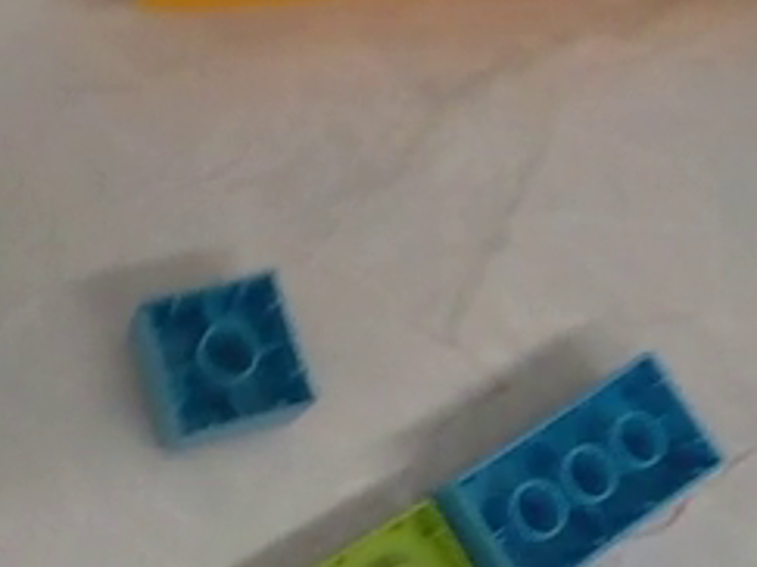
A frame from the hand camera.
Across the image, toward the longer blue brick near (584, 475), which way does the small blue square need to go? Left or right?
right
Vertically in the image, from the small blue square to the longer blue brick near (584, 475): up or down?
down
Looking at this image, is the small blue square too wide for a gripper whose fingers open to 2 in? Write 1 for yes and 0 for no.
0
